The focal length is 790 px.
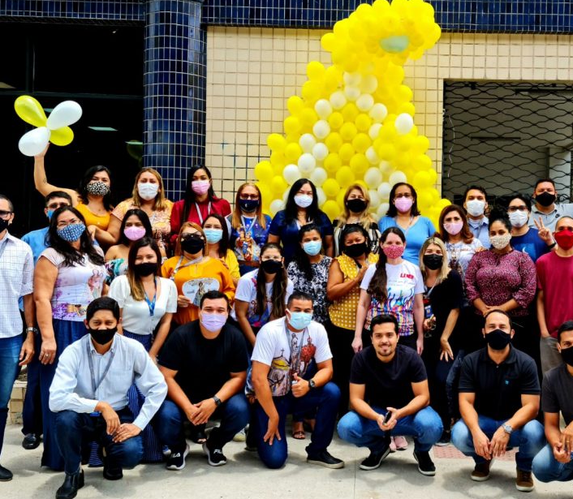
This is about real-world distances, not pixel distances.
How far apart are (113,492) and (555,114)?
9.64m

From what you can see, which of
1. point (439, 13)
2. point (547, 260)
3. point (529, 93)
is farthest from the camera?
point (529, 93)

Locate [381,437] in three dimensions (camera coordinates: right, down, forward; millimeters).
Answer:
(639, 1256, 5290)

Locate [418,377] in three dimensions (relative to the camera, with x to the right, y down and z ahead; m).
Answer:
(0.89, 0.86, 5.29)

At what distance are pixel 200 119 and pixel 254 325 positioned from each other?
8.25 feet

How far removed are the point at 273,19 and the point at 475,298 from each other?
3466 mm

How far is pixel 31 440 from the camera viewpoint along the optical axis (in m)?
5.85

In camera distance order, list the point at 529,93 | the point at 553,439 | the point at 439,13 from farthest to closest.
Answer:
1. the point at 529,93
2. the point at 439,13
3. the point at 553,439

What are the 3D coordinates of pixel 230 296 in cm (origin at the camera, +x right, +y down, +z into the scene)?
(-41, 34, 585)

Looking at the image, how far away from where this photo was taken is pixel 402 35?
243 inches

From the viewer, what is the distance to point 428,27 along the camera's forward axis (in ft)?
20.7

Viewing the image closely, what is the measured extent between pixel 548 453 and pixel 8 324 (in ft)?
11.3

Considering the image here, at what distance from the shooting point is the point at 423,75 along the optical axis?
7.49m

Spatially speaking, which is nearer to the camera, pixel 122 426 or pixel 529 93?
pixel 122 426

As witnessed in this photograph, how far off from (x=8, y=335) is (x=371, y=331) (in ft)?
7.99

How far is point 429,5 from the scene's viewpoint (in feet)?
22.3

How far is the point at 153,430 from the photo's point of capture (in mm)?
5370

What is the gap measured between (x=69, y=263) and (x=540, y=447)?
325cm

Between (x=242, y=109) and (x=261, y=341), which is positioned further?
(x=242, y=109)

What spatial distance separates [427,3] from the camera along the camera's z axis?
696 cm

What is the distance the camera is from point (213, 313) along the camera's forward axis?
532 centimetres

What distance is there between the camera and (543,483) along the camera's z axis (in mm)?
4955

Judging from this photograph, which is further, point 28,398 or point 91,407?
point 28,398
